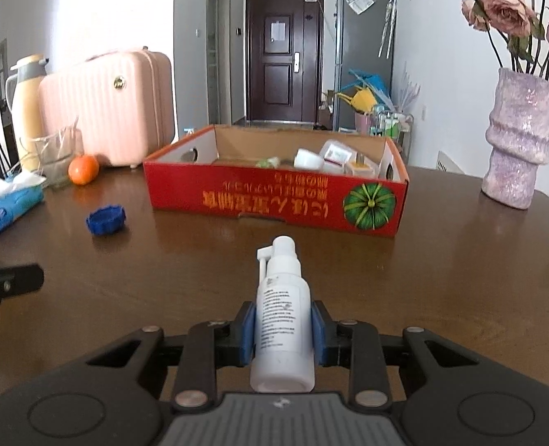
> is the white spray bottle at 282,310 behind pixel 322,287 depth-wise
no
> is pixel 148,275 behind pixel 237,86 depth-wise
no
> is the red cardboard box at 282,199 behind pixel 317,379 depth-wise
yes
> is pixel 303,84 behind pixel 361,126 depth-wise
yes
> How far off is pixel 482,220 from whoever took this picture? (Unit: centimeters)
37.4
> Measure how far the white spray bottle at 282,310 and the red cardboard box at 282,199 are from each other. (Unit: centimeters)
23.0
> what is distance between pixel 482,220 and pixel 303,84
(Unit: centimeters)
442.1
